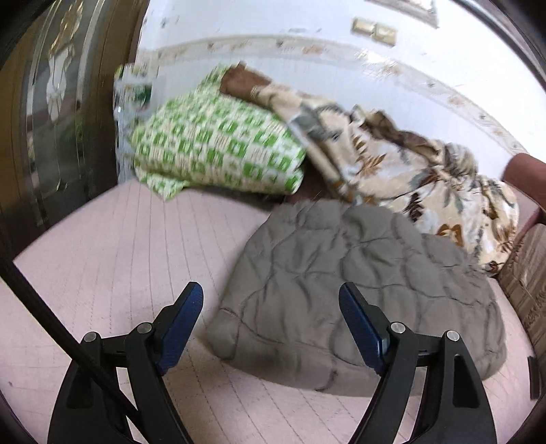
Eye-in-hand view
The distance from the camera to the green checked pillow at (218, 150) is 0.437 meters.
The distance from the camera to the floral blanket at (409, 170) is 0.462 meters.
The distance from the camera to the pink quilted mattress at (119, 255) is 0.314 meters.
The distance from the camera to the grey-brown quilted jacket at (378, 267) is 0.258 meters.
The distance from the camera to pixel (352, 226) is 0.329 meters.
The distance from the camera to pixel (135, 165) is 0.522 meters.
